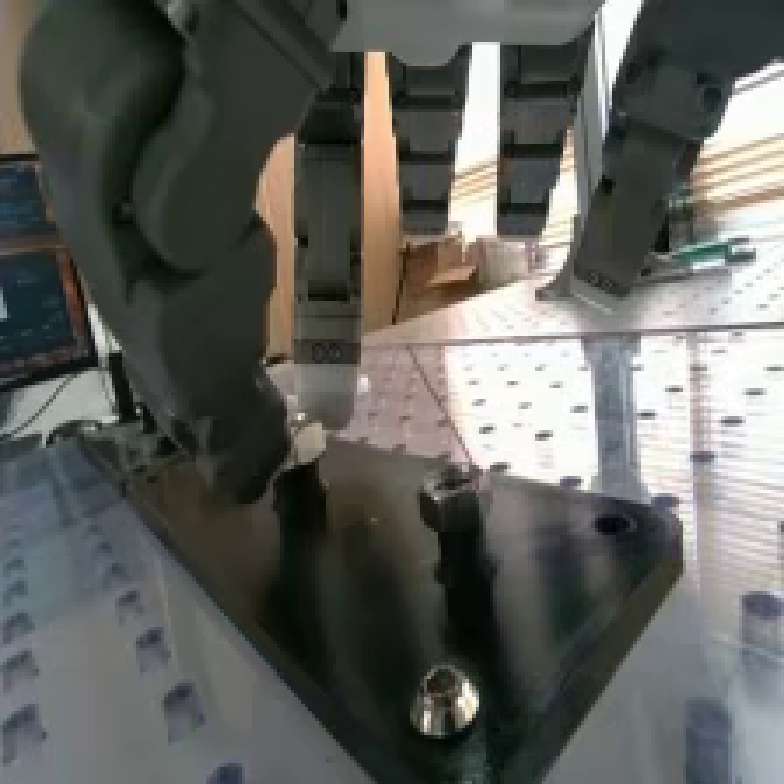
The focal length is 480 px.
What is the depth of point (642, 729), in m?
0.064
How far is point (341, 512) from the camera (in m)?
0.130
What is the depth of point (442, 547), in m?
0.089
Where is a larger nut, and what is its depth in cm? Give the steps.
Location: (453, 498)
Edges: (421, 498), (488, 498)
Span in pixels = 488 - 421 = 67 px
True span ≈ 1.2 cm
Distance = focal length × true span / span in pixels = 480 × 1.2 / 67 = 8.6 cm
